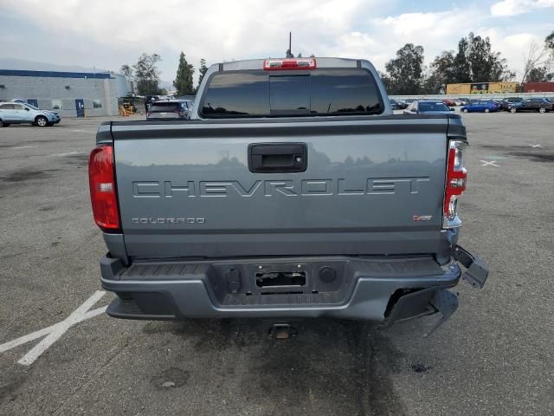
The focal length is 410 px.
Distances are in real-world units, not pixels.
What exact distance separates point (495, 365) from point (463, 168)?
1.45 metres

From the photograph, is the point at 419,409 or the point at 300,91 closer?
the point at 419,409

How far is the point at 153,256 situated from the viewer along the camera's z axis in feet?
8.51

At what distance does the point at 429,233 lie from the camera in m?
2.49

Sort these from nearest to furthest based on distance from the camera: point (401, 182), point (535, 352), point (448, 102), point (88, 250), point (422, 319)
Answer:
1. point (401, 182)
2. point (535, 352)
3. point (422, 319)
4. point (88, 250)
5. point (448, 102)

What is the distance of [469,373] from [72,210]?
648 cm

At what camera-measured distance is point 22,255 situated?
504 centimetres

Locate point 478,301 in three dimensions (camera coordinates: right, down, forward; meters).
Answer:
(1.84, 0.85, 3.76)

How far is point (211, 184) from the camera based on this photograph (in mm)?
2402

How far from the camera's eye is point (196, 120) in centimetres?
243

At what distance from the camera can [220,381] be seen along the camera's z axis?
273 cm

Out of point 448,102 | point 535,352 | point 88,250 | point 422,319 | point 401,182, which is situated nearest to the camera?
point 401,182

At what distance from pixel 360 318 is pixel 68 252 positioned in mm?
4054

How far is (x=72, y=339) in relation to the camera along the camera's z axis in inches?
128

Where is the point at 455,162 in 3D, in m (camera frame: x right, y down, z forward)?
(1.03, -0.26, 2.38)

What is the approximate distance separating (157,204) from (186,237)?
0.27 meters

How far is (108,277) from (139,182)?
1.99 feet

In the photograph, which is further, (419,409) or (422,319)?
(422,319)

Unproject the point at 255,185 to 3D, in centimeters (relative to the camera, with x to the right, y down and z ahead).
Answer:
(-12, -13, 240)

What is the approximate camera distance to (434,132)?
2.35 m

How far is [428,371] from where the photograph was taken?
2816 millimetres

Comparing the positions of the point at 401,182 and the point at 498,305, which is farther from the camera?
the point at 498,305

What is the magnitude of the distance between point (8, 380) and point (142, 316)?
3.65ft
